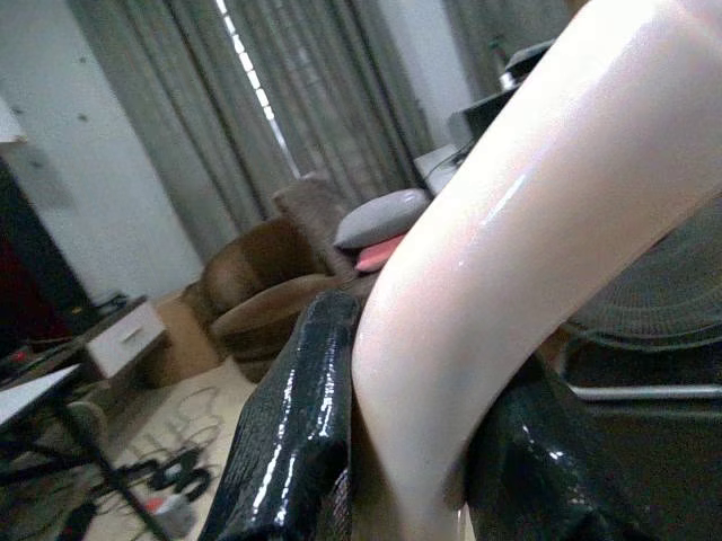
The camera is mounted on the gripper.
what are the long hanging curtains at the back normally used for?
Covering windows and blocking light

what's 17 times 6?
17 times 6 is 102.

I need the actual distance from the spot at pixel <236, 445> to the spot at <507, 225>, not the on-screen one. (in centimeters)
4.4 centimetres.

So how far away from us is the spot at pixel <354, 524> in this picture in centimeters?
6.7 centimetres.

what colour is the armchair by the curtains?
Brown

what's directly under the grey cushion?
A pinkish-red cushion is under the grey one.

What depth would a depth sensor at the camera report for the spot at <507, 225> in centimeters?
5.7 centimetres.

